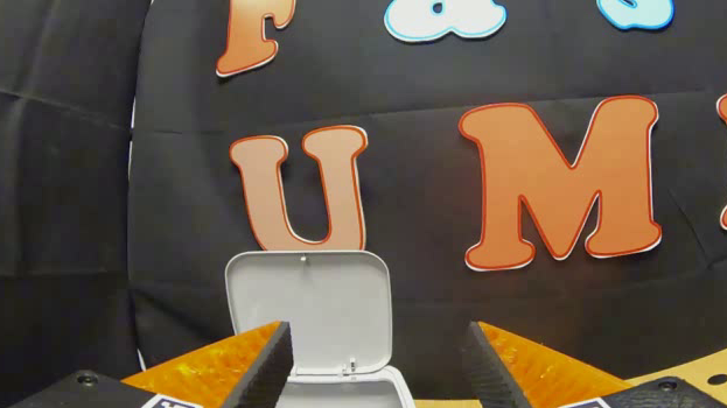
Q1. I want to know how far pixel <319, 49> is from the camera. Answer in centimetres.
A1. About 75.4 centimetres.

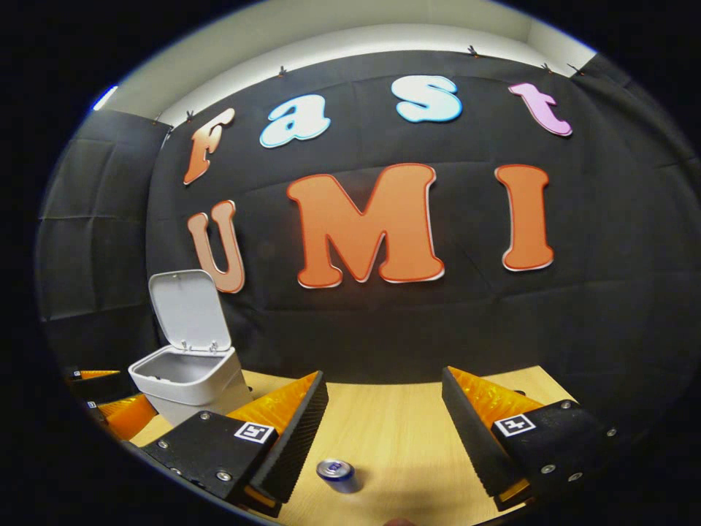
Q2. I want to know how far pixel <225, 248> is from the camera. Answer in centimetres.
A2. About 64.4 centimetres.

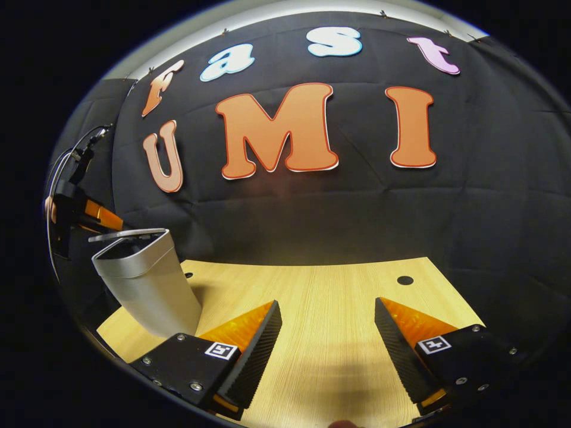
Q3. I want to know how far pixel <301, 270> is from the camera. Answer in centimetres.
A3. About 63.4 centimetres.

